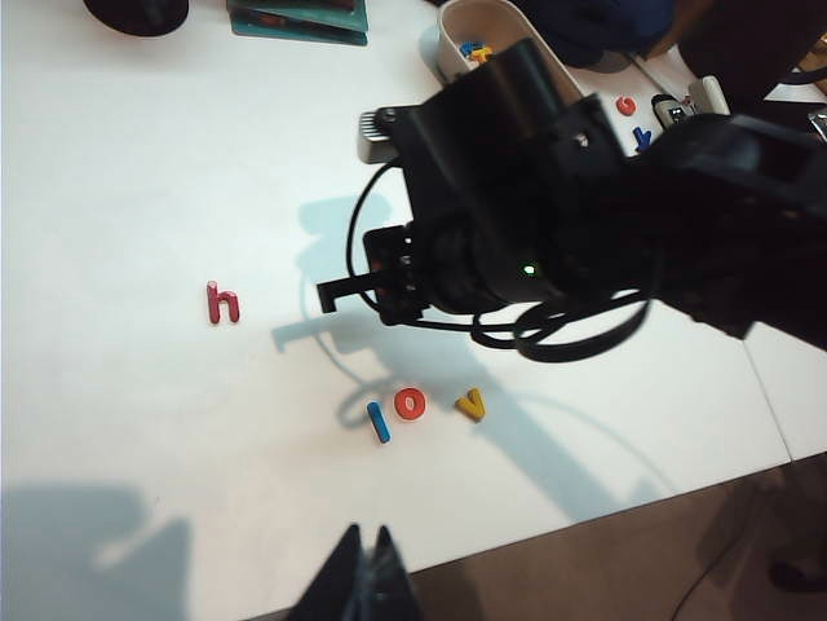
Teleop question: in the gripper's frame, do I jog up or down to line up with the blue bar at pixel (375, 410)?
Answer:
Down
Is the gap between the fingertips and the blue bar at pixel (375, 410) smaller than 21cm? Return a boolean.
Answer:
False
